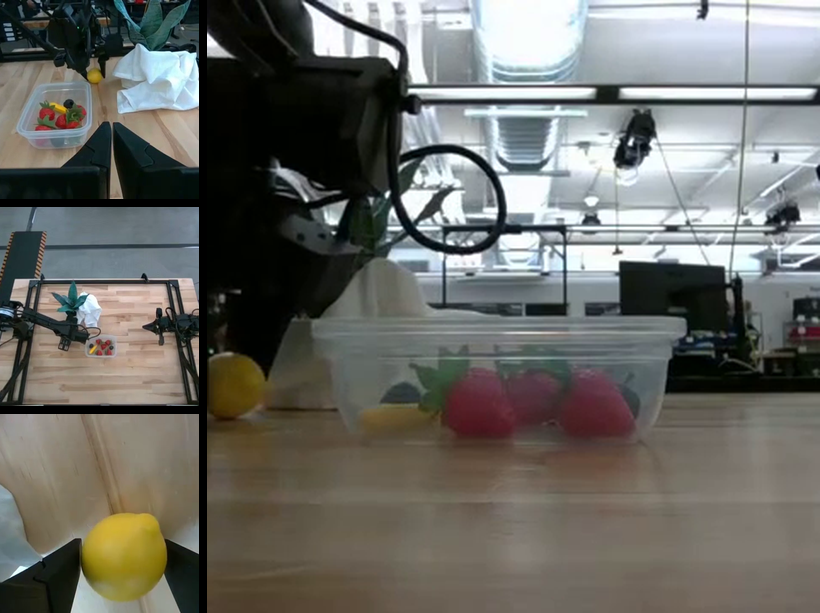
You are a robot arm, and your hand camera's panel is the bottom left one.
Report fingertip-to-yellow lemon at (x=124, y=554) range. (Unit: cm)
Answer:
3.1
